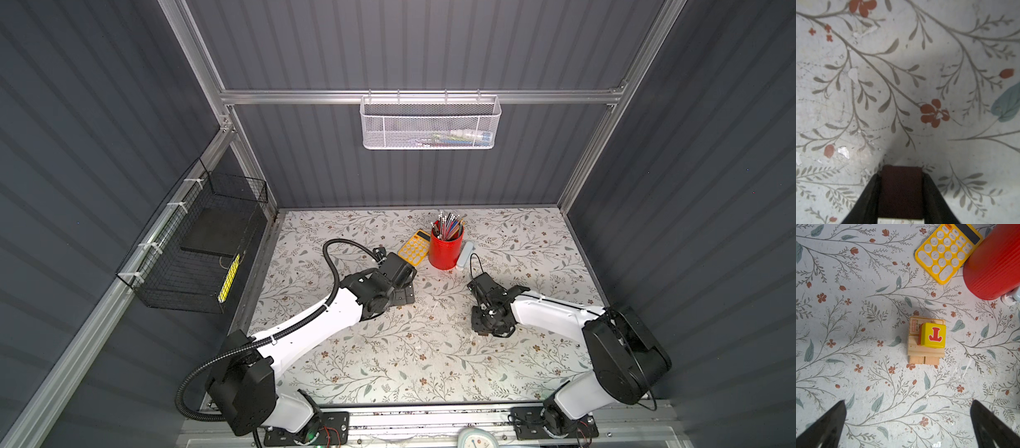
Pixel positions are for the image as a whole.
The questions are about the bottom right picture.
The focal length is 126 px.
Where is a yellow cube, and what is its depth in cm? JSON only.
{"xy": [933, 334], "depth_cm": 16.7}
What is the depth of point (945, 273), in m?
0.256
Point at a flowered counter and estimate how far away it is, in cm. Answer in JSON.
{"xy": [806, 321], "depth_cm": 21.9}
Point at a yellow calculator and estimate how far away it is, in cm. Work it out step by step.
Position in the image: (945, 251)
Opposite edges: (932, 233), (963, 262)
Apparent size = sqrt((963 - 932)^2 + (262 - 233)^2) = 42 px
True size ≈ 8.7 cm
Distance = focal length * true size / apparent size = 126 * 8.7 / 42 = 26.1 cm
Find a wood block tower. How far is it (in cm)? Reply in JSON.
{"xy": [926, 344], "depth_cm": 16.5}
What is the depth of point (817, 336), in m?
0.218
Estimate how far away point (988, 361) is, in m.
0.258
